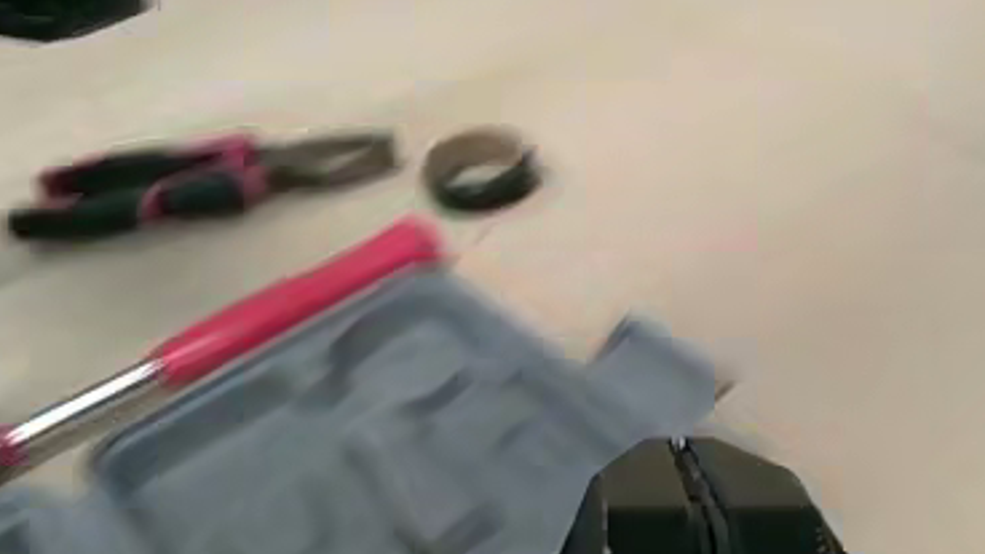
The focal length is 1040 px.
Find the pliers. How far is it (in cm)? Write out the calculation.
Location: (199, 175)
Opposite edges: (11, 212), (393, 145)
Size in pixels = √((393 - 11)² + (212 - 145)²) = 388 px
Actual size ≈ 15.9 cm
Depth = focal length · actual size / size in pixels = 1040 · 15.9 / 388 = 42.6 cm
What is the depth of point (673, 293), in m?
0.323
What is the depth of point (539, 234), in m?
0.362
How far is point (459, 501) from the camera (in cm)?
26.4
